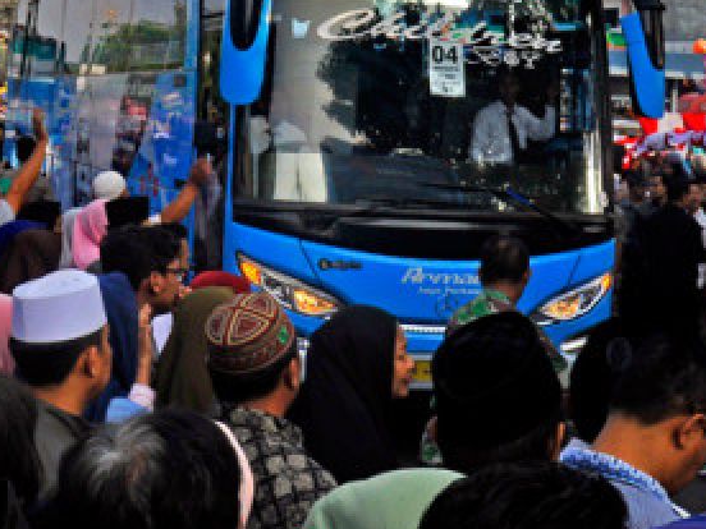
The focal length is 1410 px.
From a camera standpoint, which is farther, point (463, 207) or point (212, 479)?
point (463, 207)

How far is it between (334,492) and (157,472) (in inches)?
19.1

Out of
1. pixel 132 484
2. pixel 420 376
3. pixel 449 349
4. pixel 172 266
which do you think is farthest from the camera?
pixel 420 376

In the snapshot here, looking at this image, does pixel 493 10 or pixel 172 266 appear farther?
pixel 493 10

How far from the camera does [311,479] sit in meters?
3.79

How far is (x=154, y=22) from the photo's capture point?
1153 cm

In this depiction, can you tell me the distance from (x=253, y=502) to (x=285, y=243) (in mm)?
5435

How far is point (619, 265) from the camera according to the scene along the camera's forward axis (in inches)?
516

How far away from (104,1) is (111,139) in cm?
193

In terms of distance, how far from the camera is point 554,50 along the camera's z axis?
959cm

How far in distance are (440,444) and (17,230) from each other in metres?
4.51

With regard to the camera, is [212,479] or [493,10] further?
[493,10]

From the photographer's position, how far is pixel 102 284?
5.82 meters

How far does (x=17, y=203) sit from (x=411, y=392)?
9.52ft

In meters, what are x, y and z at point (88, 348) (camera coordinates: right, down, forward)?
(-0.82, 0.26, 4.32)

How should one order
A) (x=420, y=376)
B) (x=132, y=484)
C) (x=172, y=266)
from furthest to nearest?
(x=420, y=376)
(x=172, y=266)
(x=132, y=484)

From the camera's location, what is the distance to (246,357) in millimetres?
4077

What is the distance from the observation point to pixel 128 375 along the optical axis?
6.00 metres

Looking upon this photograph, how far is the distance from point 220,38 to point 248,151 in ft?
2.91

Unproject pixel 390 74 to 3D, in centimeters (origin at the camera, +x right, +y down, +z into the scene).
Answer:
(25, -126, 933)

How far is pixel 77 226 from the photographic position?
867 cm

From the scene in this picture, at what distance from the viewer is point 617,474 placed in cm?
346

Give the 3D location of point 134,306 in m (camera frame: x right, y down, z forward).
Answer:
(-0.92, 0.18, 5.92)
